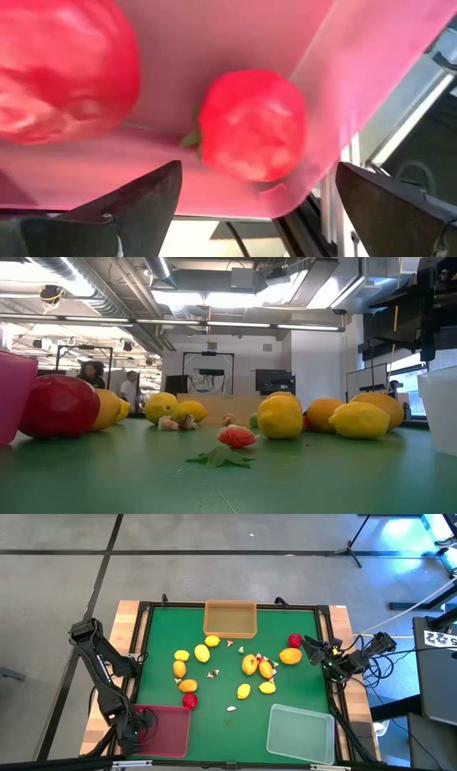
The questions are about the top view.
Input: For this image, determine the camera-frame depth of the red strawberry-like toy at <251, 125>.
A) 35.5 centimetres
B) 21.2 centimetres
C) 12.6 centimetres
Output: C) 12.6 centimetres
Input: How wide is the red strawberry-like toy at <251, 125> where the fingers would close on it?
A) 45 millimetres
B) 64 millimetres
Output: B) 64 millimetres
